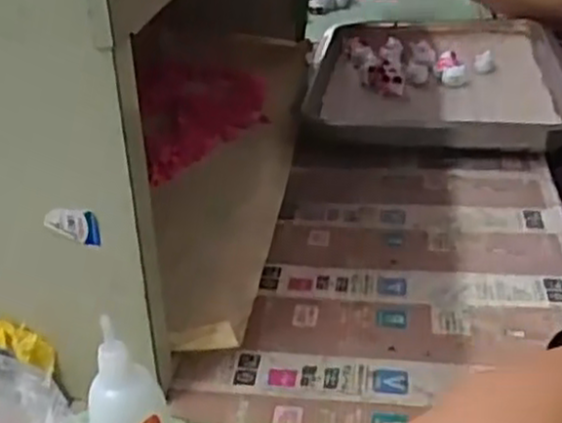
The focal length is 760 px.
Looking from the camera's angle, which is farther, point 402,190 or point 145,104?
point 145,104

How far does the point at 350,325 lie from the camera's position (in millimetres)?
486

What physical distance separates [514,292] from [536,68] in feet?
1.07

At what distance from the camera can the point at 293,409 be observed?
16.64 inches

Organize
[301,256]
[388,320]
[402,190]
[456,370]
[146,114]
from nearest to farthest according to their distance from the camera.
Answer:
[456,370] < [388,320] < [301,256] < [402,190] < [146,114]

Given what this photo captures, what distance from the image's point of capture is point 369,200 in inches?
23.98

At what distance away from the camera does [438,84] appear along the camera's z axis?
75.6 centimetres

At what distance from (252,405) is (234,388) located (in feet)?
0.06

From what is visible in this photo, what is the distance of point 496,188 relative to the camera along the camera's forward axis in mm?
605

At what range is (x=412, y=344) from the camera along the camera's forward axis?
465 mm

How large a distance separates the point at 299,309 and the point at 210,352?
0.08 m

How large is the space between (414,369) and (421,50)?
44.0 cm

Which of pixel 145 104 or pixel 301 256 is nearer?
pixel 301 256

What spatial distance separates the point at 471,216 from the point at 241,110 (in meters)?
0.26

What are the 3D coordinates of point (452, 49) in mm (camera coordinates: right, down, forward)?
(170, -162, 767)

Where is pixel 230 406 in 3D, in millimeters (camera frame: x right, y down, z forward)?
(-29, 110, 433)

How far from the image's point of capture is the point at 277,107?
72.3 cm

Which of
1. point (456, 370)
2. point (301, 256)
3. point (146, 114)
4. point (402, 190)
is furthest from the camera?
point (146, 114)

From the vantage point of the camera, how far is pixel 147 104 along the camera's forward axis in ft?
2.46

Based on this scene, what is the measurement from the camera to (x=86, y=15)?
32.5 cm

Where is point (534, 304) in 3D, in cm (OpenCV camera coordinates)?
(15.8, 5.8, 48.9)

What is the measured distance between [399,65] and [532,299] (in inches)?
13.18

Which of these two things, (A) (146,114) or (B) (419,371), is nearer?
(B) (419,371)
